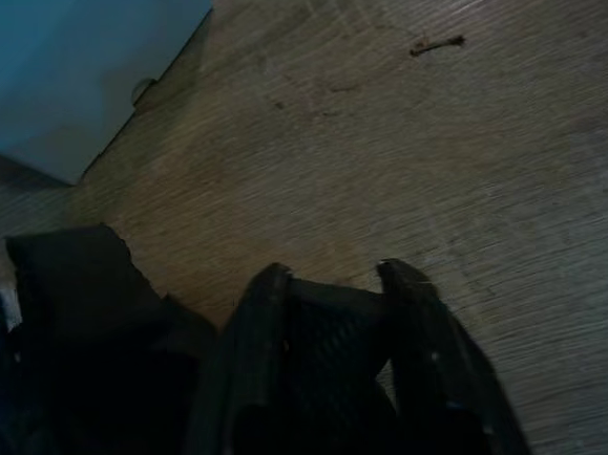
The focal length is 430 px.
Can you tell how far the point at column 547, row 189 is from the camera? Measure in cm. 12.7 centimeters.
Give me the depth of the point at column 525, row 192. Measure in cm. 12.8 centimeters.
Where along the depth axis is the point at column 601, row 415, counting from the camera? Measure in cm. 11.0 centimeters.
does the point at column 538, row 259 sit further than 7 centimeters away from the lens Yes.
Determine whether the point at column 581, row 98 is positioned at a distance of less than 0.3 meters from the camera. Yes.
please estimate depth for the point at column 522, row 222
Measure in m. 0.127 meters.
